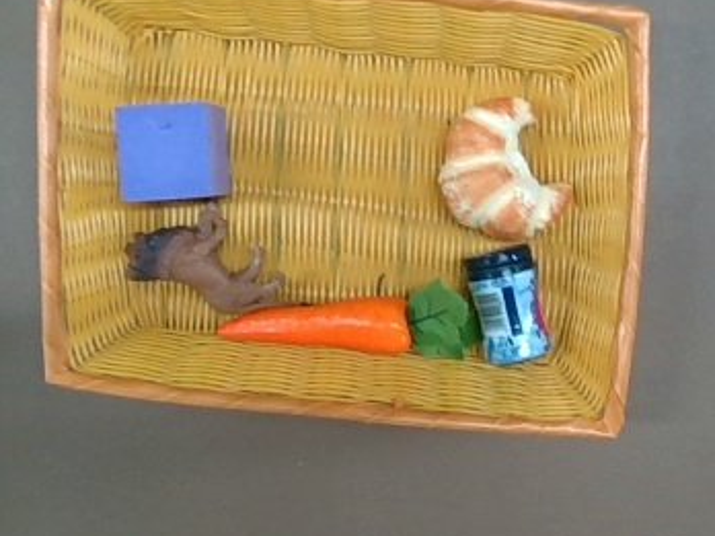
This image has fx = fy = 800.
- From the camera, how far is the spot at pixel (512,313)? (in cm) Round it. Reply in plain English.
- The camera sees the spot at pixel (512,313) at a depth of 55 cm.
- Distance of the spot at pixel (527,134) from the lens? (in cm) Round it. Reply in plain English.
- The estimated depth of the spot at pixel (527,134) from the camera is 57 cm.
- How far from the spot at pixel (370,405) is the spot at pixel (512,313)? (in cm) Round it. Reply in plain English.
- A string stretched from the spot at pixel (512,313) to the spot at pixel (370,405) would measure 12 cm.
- What's the depth to the spot at pixel (130,210)? (in cm) Round it. Reply in plain English.
- The camera is separated from the spot at pixel (130,210) by 61 cm.
- So is the spot at pixel (687,167) further from the camera than 26 cm, would you say? True or false?
- true
- Give the 3D distance separating the spot at pixel (527,134) and the spot at pixel (405,35). (in cm) Round it. Reply in plain English.
- Measured in 3D, the distance from the spot at pixel (527,134) to the spot at pixel (405,35) is 11 cm.
- Give the depth of the spot at pixel (405,35) relative to the camera. (in cm) Round it. Reply in plain English.
- Relative to the camera, the spot at pixel (405,35) sits at a depth of 55 cm.
- Give me the range from the camera to the spot at pixel (370,405). (in cm) Round it. Reply in plain English.
- The z-distance from the camera to the spot at pixel (370,405) is 55 cm.
